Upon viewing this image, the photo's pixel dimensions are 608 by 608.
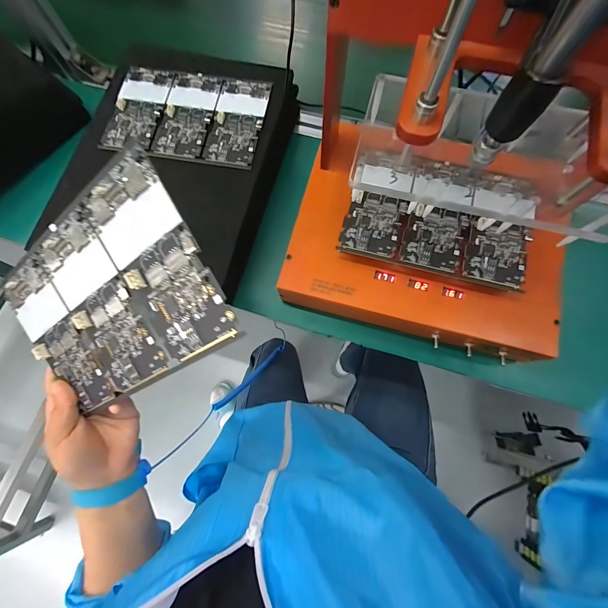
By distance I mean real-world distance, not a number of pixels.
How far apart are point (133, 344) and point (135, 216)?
0.096 m

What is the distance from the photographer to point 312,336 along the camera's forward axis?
43.52 inches

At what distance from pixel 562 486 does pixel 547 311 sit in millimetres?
194

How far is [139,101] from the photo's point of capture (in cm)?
42.1

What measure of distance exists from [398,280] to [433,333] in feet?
0.259

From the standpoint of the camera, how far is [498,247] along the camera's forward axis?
33.9 cm

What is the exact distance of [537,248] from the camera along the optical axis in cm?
33.5

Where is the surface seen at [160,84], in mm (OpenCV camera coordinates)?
(-203, -311, 432)

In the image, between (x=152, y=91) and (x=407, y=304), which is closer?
(x=407, y=304)

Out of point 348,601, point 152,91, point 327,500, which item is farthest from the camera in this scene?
point 152,91

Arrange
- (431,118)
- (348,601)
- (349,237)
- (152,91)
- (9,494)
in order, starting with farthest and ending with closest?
(9,494) > (152,91) > (349,237) > (431,118) > (348,601)

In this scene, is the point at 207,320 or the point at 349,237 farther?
the point at 349,237

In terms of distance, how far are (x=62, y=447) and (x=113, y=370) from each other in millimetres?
82

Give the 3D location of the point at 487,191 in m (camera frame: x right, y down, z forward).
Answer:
(0.211, -0.130, 0.351)

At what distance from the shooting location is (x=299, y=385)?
712 millimetres

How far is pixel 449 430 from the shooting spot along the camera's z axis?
98.8 cm

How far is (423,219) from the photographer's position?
0.349m

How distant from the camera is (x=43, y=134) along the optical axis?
499 millimetres

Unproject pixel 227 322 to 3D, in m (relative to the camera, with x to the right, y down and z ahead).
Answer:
(-0.050, 0.012, 0.199)

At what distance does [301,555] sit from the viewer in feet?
0.661

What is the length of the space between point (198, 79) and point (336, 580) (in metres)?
0.567

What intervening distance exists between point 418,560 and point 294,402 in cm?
29.4

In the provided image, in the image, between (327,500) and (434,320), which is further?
(434,320)
